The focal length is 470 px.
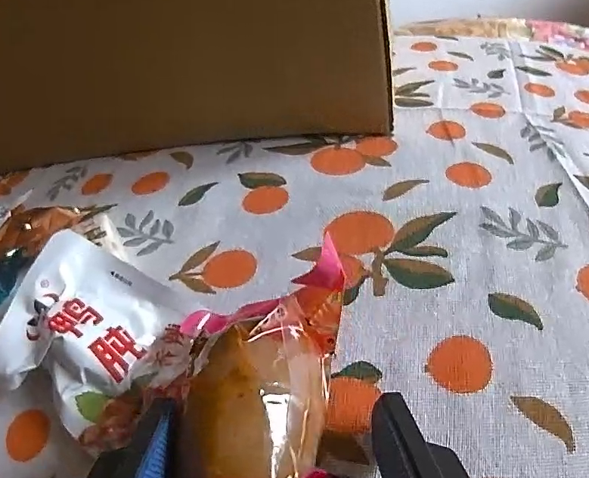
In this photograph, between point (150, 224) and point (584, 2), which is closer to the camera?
point (150, 224)

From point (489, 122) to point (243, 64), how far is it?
131mm

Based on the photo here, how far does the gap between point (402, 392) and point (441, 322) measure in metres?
0.028

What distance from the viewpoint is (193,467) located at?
3.63 inches

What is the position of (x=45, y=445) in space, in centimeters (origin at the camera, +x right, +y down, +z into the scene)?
(-8.3, 6.7, 12.8)

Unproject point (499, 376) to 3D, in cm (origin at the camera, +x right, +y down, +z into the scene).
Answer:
(6.1, 3.9, 12.5)

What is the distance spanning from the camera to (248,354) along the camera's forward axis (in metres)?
0.104

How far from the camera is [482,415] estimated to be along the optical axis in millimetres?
116

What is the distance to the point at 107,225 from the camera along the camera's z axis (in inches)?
7.47

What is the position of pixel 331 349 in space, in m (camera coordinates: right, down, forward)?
(0.010, 0.029, 0.119)

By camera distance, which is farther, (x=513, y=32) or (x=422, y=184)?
(x=513, y=32)

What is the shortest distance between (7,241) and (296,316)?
15.3 centimetres

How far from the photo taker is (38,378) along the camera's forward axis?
5.89 inches

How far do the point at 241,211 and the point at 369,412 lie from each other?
0.109 m

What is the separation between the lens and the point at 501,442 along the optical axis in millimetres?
109

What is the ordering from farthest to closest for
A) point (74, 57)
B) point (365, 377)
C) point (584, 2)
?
point (584, 2) > point (74, 57) > point (365, 377)

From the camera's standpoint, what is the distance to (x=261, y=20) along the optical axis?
0.648ft

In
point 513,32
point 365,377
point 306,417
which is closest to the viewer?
point 306,417

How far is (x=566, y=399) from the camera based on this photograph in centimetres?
11.4

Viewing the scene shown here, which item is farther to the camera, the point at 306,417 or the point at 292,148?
the point at 292,148

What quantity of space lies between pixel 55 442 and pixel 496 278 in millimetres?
161

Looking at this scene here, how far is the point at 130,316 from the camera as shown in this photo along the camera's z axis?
0.153 m

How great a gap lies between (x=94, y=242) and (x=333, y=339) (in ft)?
0.371
